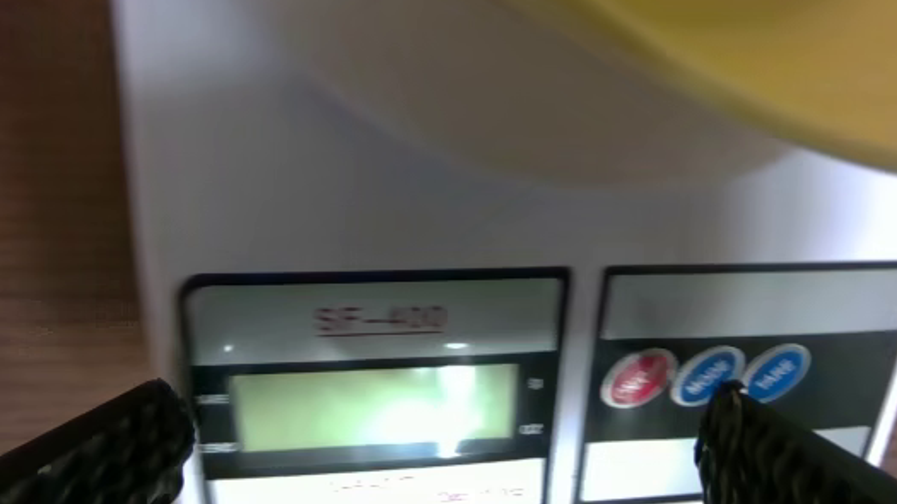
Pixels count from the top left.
**With 3 centimetres more along my pointing direction, would I still be short of the scale at (453, 332)? (yes/no)**
No.

**For a straight-on approach to the scale at (453, 332), what lateral and vertical repositioning does the gripper need first in centimetres?**
0.1 centimetres to the right, 1.1 centimetres up.

